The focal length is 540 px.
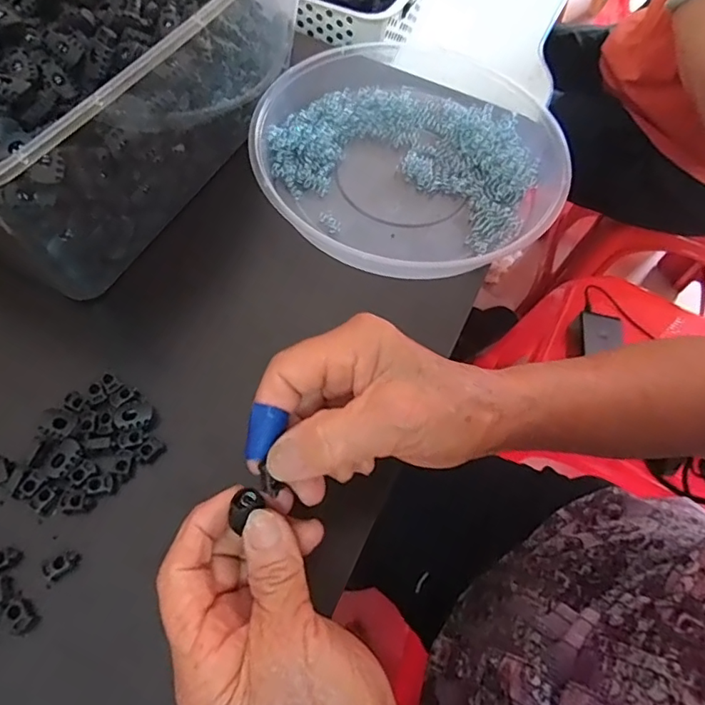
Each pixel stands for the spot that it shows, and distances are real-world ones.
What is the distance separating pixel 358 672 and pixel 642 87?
0.760 meters

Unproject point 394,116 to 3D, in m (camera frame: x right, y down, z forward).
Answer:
(0.036, -0.202, 0.439)

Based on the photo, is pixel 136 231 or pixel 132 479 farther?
pixel 136 231

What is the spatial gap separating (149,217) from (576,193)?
608mm

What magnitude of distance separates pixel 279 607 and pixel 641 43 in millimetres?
826

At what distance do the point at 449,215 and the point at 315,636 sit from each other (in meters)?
0.297

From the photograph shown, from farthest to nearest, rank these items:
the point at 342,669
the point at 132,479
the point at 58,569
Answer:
the point at 132,479 > the point at 58,569 > the point at 342,669

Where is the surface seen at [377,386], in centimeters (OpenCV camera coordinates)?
(1.1, 1.3, 23.4)

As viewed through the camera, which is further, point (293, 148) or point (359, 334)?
point (293, 148)

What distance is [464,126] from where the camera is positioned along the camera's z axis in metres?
0.434

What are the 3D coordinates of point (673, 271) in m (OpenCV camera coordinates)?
(0.780, -0.204, 1.312)

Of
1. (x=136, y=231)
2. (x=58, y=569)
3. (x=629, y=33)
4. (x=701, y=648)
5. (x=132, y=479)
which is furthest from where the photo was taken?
(x=629, y=33)

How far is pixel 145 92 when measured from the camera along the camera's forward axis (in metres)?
0.285

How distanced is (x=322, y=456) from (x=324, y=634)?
0.070m

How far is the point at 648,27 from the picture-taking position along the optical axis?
0.701 metres

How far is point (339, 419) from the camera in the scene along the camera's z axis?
228 millimetres

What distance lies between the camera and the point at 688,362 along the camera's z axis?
324 mm

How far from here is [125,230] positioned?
0.340 metres

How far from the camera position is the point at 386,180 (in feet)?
1.374

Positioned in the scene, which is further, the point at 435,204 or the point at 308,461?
the point at 435,204

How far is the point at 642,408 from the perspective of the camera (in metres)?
0.304

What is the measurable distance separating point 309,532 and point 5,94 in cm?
27.3

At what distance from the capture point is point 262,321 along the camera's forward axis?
0.398 m
